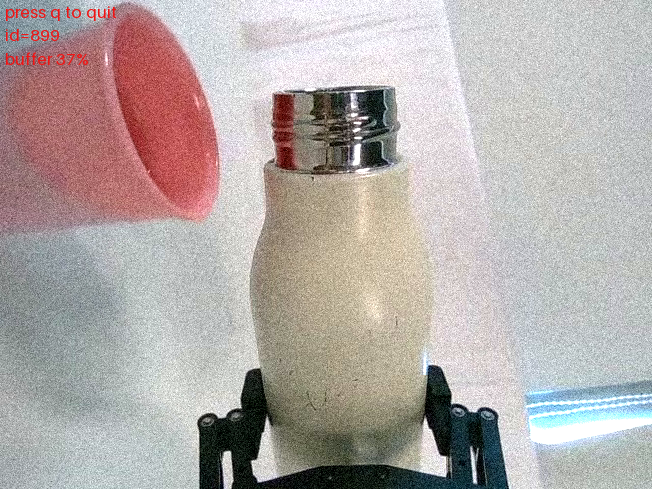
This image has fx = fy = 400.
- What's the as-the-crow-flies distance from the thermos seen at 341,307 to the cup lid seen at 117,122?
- 0.079 m
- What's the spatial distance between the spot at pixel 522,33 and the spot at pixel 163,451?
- 0.691 m
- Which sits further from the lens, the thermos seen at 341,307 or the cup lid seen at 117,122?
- the thermos
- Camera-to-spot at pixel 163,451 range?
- 0.231 m
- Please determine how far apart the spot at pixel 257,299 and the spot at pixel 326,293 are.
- 0.029 m
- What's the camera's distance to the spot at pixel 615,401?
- 0.651 m
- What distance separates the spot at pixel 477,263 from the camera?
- 0.549 m
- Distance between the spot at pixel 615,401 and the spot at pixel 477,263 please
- 0.368 m
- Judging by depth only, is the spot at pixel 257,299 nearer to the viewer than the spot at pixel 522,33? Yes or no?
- yes
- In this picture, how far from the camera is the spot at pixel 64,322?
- 0.176 m
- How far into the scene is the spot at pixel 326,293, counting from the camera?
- 0.123 m
